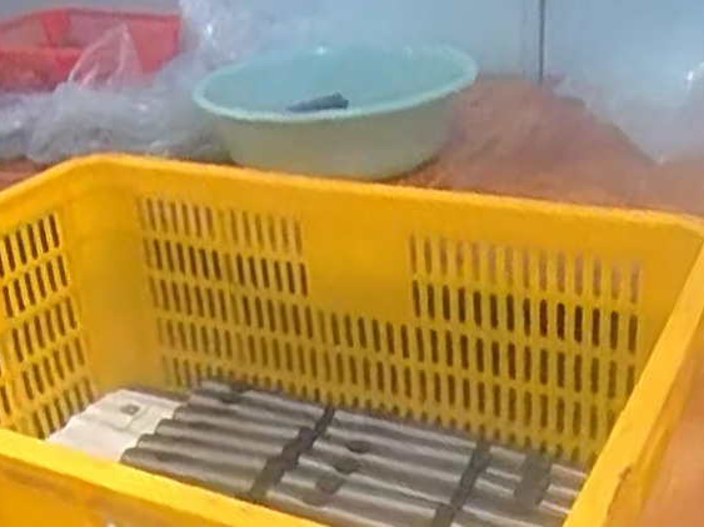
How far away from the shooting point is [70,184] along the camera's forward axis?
959 millimetres

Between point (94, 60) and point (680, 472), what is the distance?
39.14 inches

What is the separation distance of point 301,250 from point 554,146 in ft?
1.314

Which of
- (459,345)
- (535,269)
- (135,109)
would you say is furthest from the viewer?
(135,109)

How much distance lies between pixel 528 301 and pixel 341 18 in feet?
2.038

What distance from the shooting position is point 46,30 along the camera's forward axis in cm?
156.5

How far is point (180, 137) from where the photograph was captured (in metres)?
1.069

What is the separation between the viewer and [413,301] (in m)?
0.847

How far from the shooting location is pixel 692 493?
1.819 feet

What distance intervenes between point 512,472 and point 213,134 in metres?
0.469

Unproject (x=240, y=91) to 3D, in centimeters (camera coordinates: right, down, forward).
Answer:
(-11.2, -17.4, 100.9)

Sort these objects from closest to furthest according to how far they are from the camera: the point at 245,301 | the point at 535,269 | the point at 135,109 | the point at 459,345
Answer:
the point at 535,269
the point at 459,345
the point at 245,301
the point at 135,109

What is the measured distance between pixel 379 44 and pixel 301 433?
51.3 centimetres

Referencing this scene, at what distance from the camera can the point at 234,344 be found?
974 mm

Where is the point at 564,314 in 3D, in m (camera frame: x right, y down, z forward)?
(0.167, 0.040, 0.793)

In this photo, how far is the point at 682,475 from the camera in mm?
567

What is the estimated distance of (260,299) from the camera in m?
0.932

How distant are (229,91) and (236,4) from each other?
1.372ft

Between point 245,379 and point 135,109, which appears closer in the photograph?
point 245,379

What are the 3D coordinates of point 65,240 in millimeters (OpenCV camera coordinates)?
(-279, -23, 969)

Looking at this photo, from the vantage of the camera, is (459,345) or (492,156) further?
(492,156)

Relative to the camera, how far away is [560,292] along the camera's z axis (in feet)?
2.556

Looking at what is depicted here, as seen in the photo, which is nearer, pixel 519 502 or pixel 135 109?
pixel 519 502
